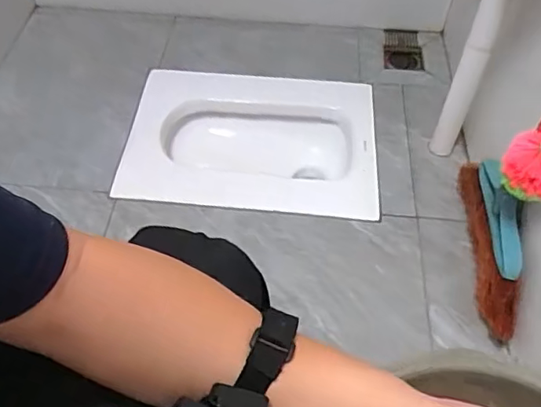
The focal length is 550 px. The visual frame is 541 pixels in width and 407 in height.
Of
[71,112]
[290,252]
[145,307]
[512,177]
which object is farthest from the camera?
[71,112]

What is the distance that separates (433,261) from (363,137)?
0.34 meters

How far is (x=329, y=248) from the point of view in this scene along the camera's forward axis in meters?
1.03

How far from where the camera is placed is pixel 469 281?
39.33 inches

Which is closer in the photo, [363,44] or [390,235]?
[390,235]

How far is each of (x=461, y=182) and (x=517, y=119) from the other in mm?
173

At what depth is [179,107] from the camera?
1.30 m

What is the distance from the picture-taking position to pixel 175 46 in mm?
1366

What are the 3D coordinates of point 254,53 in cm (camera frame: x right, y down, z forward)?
(-4.1, -37.1, 136.5)

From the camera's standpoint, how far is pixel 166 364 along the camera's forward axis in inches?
13.04

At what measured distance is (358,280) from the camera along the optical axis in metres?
1.00

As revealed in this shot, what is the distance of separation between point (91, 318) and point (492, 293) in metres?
0.75

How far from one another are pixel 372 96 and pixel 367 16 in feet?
1.30

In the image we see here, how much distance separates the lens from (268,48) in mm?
1370

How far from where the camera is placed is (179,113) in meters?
1.30

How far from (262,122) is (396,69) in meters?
0.37

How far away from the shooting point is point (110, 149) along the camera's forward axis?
123.0 cm

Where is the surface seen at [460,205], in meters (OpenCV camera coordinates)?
(0.378, 0.004, 1.096)

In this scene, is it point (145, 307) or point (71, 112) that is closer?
point (145, 307)

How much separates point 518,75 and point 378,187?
1.120 ft

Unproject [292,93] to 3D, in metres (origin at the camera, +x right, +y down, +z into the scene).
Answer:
(0.053, -0.264, 1.325)

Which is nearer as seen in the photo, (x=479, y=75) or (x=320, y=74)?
(x=479, y=75)

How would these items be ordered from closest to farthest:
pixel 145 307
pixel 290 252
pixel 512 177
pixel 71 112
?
pixel 145 307 → pixel 512 177 → pixel 290 252 → pixel 71 112
